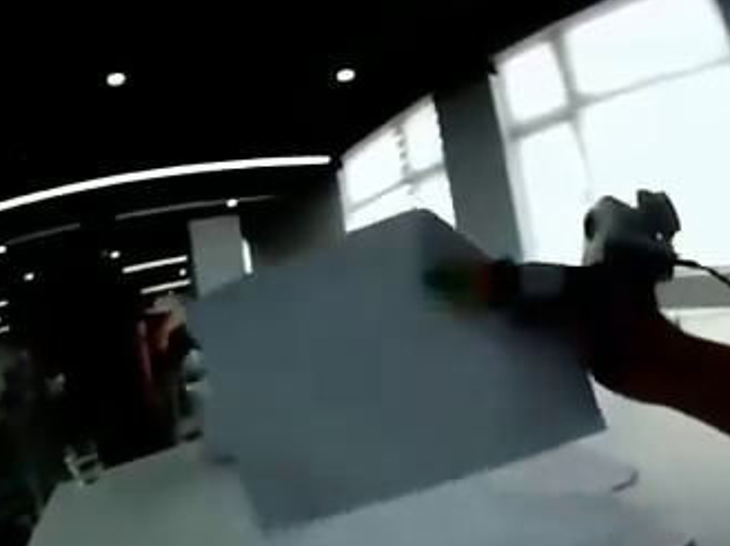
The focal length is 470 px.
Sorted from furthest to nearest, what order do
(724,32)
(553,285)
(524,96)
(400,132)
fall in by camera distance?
(400,132) → (524,96) → (724,32) → (553,285)

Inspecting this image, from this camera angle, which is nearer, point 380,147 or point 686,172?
point 686,172

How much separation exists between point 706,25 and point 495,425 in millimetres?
2595

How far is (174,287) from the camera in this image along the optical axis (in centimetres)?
582.9

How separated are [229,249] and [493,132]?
12.760ft

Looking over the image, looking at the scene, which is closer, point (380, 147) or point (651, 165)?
point (651, 165)

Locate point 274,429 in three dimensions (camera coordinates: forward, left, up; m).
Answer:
(0.350, 0.075, -0.119)

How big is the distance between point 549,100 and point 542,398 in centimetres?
291.2

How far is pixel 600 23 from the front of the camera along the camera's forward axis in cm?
230.4

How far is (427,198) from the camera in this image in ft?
12.894

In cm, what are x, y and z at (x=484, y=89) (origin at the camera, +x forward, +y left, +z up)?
(321.0, -80.6, 138.3)

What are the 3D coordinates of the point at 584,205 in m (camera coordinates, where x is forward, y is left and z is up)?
(2.612, -1.297, 0.456)

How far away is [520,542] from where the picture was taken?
1.114ft

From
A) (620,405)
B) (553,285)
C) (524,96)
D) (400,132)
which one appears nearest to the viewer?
(553,285)

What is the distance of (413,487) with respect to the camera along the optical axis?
0.325 metres

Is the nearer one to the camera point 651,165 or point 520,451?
point 520,451

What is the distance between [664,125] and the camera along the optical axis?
2076 mm

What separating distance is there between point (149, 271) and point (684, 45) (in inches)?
233.71

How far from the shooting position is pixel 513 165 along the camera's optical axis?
3.069 meters

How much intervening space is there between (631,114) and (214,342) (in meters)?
2.636

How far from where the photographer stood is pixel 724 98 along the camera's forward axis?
1.737 meters

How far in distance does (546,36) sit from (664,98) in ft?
3.167

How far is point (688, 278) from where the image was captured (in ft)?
6.674
